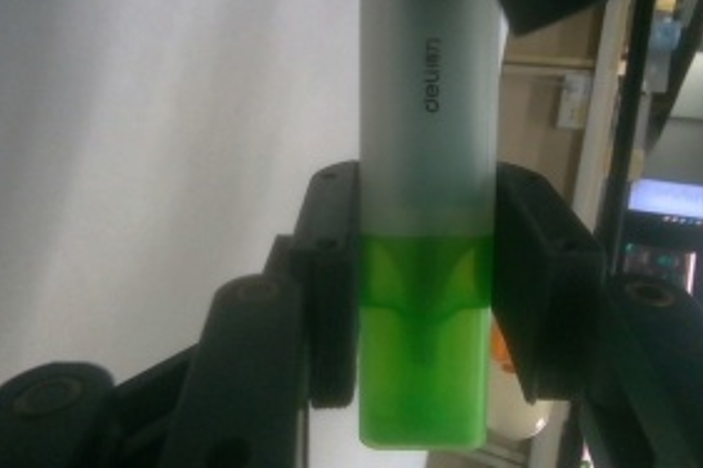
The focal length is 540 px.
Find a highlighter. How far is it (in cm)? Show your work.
Location: (430, 3)
Opposite edges: (363, 158), (495, 159)
Apparent size = √((495 − 363)² + (159 − 158)²) = 132 px
True size ≈ 2.0 cm
Depth = focal length × true size ÷ apparent size = 540 × 2.0 ÷ 132 = 8.2 cm
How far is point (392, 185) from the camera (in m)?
0.078
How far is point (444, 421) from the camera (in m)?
0.080
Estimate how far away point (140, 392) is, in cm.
6.1
